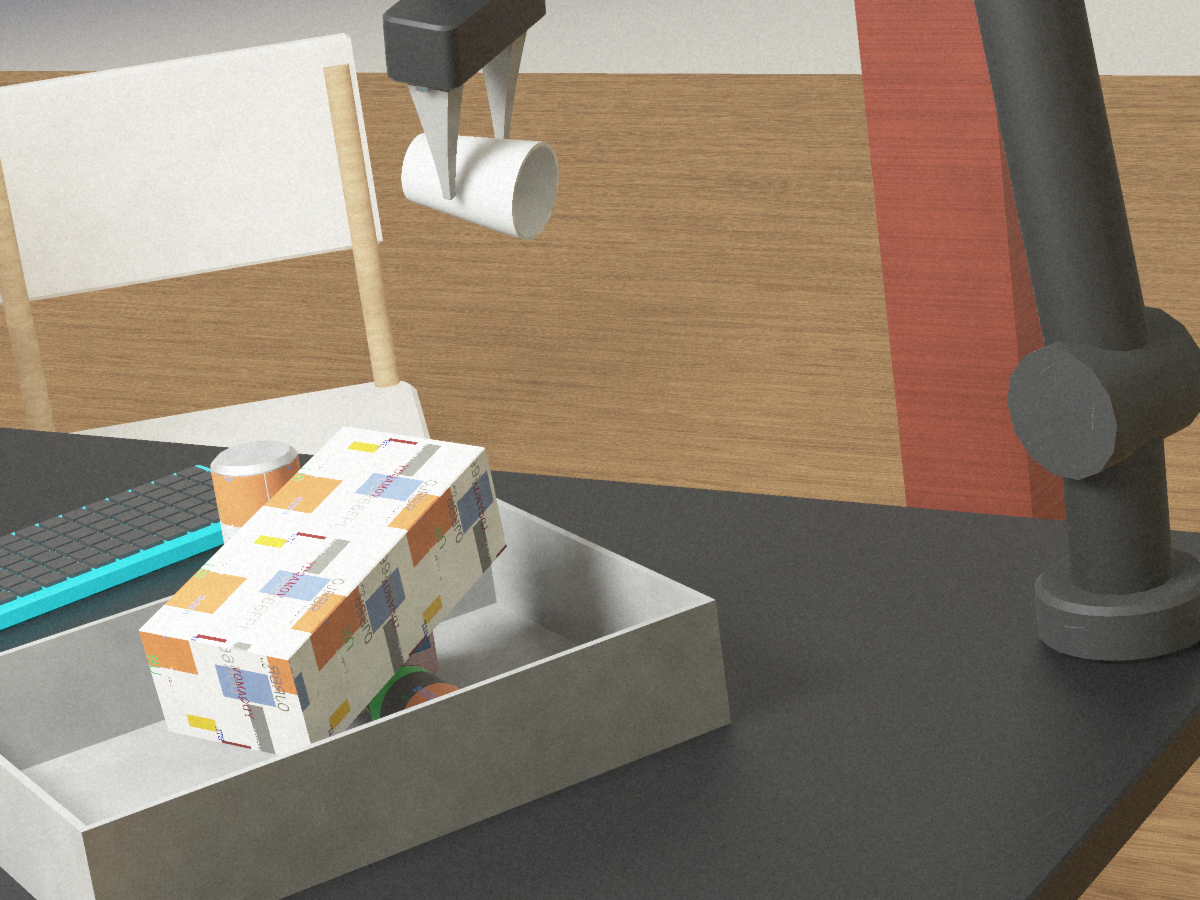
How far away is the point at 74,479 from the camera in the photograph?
225.3 cm

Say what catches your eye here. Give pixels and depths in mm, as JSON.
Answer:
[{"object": "box", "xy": [325, 591], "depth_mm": 1608}]

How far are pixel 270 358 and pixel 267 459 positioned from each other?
331.2 cm

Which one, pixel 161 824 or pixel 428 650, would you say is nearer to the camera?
pixel 161 824

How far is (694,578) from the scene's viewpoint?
1.91 metres

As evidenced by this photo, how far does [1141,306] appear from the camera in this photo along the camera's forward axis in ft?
5.50

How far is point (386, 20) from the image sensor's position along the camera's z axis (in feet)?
6.35

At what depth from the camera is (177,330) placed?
5.34 m

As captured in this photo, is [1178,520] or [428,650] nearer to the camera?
[428,650]

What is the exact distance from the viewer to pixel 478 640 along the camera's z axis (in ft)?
6.08

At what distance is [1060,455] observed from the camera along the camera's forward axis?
1.68 m

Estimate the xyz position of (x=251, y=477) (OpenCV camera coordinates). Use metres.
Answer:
(-0.208, 0.016, 1.809)

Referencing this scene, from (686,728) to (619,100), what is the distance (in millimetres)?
4990

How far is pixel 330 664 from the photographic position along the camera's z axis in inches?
62.85

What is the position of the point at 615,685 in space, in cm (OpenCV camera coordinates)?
(0.8, 12.8, 165.1)

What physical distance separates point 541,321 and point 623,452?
723 millimetres

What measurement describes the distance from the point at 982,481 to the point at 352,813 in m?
1.41
